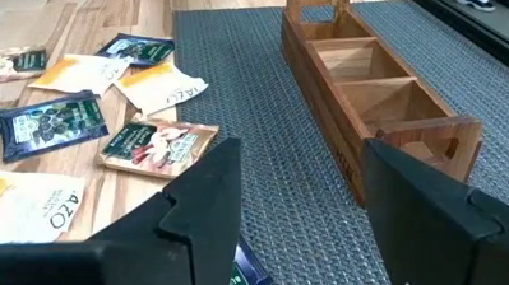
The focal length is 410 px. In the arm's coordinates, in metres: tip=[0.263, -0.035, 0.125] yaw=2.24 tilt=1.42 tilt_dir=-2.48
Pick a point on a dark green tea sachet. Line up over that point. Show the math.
Dark green tea sachet: pixel (47, 126)
Spot straight below the gripper: below the image
Offset right in the image ≈ -0.191 m
Offset up in the image ≈ 0.193 m
Image right, in the arm's axes = (cos(yaw), sin(yaw)) = (cos(2.24), sin(2.24)) = (-0.620, 0.784)
Image up, in the arm's axes = (-sin(yaw), cos(yaw)) = (-0.784, -0.620)
Move = offset right · image right + offset up · image up = -0.191 · (-0.620, 0.784) + 0.193 · (-0.784, -0.620) = (-0.033, -0.269) m
New position = tip + move = (0.263, -0.035) + (-0.033, -0.269) = (0.230, -0.304) m
Length of the move = √((-0.033)² + (-0.269)²) = 0.271 m
Lined up to begin with (within 0.02 m)? 0.271 ≥ 0.02, so no
